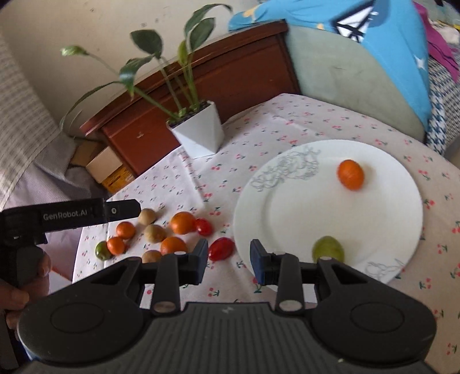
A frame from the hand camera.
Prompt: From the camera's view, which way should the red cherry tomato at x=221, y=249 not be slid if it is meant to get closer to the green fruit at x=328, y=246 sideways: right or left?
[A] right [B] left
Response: B

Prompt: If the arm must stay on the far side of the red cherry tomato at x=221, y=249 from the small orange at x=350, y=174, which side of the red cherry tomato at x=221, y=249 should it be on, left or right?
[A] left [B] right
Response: A

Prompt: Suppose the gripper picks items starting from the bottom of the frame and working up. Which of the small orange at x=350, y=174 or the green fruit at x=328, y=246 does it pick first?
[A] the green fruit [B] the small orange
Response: A

